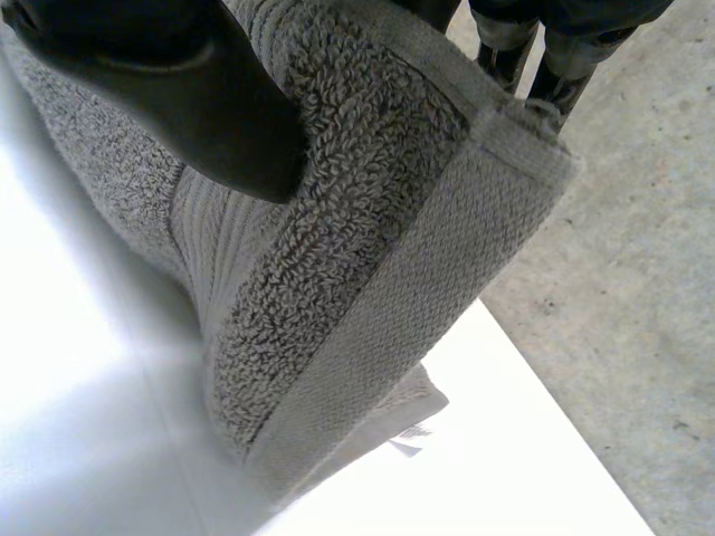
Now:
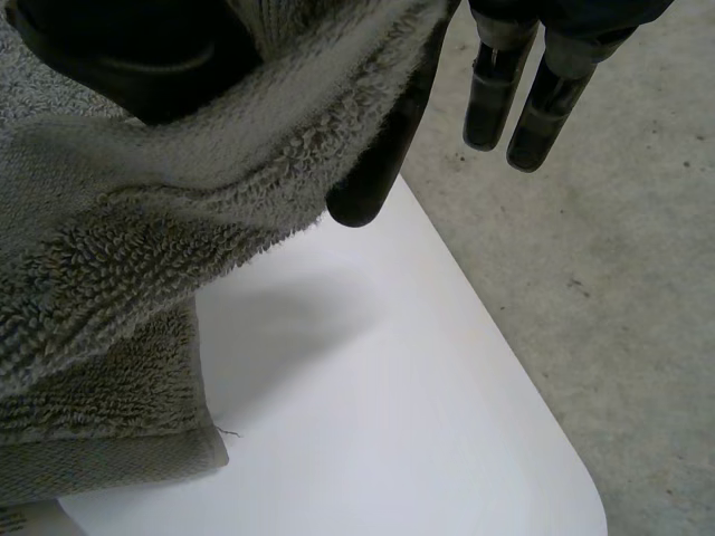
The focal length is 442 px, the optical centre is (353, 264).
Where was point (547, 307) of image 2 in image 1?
[655, 448]
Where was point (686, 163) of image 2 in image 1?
out of view
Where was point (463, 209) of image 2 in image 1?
[556, 350]
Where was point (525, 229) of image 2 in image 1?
[621, 370]
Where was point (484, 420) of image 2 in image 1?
out of view
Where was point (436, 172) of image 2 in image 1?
[527, 315]
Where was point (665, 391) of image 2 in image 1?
out of view
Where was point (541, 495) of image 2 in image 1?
out of view
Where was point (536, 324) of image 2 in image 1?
[645, 465]
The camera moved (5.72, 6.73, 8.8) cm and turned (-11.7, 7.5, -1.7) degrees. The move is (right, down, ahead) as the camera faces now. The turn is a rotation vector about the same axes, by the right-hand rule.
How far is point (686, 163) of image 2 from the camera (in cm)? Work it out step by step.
In image 1: out of view, so can't triangulate
Estimated depth ≈ 45.3 cm
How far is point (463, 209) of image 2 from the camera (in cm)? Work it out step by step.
In image 1: (556, 350)
Lens distortion: small
Without the rotation = (556, 350) rotated by (11.7, -7.5, 1.7) degrees = (485, 261)
Shift in y = 261 − 209 = 52 px
Pixels from centre = 261 − 264 = -3 px
Depth = (focal length × move down − pixels from centre × move ahead) / shift = (442 × 6.73 − (-3) × 8.8) / 52 = (2974.66 − (-26.4)) / 52 = 3001.06 / 52 = 57.7 cm
